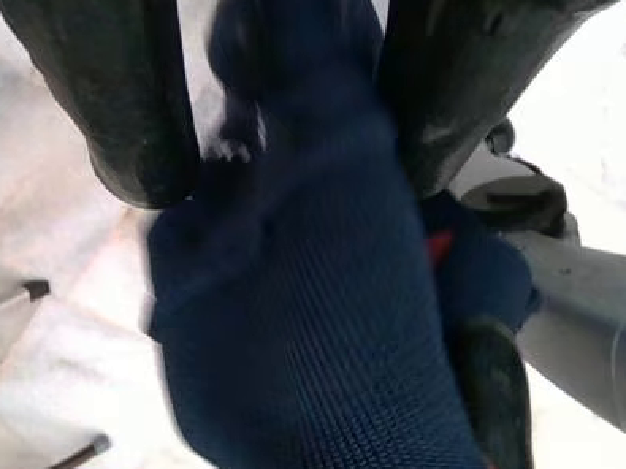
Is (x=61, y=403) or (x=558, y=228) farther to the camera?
(x=61, y=403)

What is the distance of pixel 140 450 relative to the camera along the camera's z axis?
101.9 cm

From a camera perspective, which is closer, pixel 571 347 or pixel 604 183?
pixel 571 347

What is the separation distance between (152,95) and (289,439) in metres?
0.04

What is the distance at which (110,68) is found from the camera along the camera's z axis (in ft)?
0.20

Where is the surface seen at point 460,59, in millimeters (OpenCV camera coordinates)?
(15, -19, 69)

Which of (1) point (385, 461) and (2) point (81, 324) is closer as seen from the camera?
(1) point (385, 461)

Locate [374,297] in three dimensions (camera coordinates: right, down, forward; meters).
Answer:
(0.007, 0.007, 0.077)

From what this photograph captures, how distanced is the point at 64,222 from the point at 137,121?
84.8cm

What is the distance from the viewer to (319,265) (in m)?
0.08

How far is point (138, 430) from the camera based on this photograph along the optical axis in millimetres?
1002

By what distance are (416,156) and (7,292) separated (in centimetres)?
91.5

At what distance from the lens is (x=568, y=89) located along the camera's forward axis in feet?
2.65

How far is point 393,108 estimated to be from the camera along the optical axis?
3.36 inches

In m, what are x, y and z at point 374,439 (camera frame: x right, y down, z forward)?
(0.007, 0.022, 0.070)

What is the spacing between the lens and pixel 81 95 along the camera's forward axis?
0.07 m

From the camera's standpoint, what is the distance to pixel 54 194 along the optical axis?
2.759 feet

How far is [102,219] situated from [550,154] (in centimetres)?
59.9

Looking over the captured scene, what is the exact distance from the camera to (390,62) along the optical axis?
7.8 cm

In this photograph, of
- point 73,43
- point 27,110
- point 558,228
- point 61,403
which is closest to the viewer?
point 73,43

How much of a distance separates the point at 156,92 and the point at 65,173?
82.7 cm

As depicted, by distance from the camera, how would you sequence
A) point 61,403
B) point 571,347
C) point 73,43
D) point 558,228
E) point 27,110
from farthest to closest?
point 61,403, point 27,110, point 558,228, point 571,347, point 73,43
